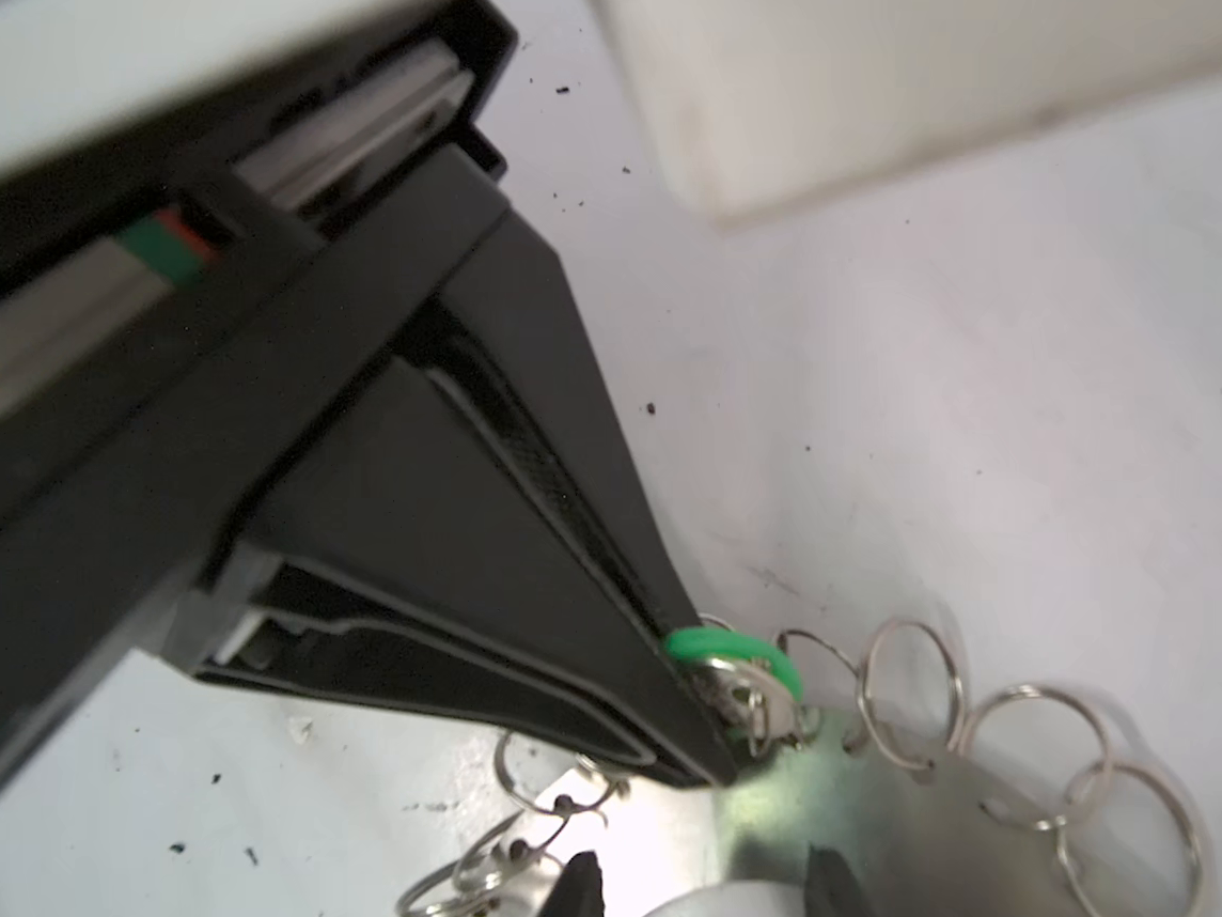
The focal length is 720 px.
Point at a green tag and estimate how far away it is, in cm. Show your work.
Position in the image: (732, 649)
Opposite edges: (669, 634), (799, 676)
Size in the image = sqrt((799 - 669)**2 + (676 - 634)**2) = 137 px
True size ~ 1.9 cm
Depth = focal length * true size / size in the image = 720 * 1.9 / 137 = 10.0 cm
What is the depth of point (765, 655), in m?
0.10
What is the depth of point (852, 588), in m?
0.14
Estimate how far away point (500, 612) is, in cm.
7.8
